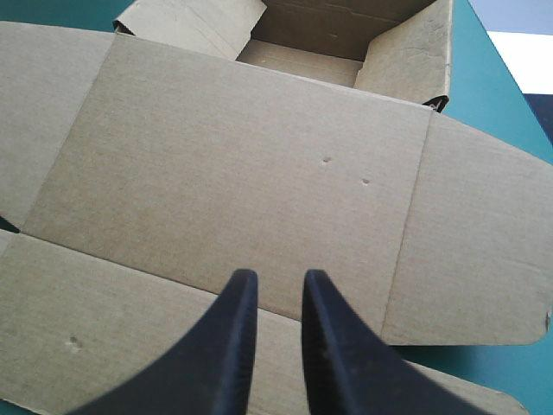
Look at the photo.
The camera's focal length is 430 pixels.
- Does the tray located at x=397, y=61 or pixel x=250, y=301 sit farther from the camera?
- the tray located at x=397, y=61
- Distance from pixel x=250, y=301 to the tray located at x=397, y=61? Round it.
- approximately 40 cm
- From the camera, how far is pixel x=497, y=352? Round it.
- approximately 34 cm
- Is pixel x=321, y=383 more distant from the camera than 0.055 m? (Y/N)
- Y
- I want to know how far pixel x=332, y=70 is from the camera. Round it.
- approximately 53 cm
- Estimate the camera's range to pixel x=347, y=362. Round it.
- approximately 7 cm
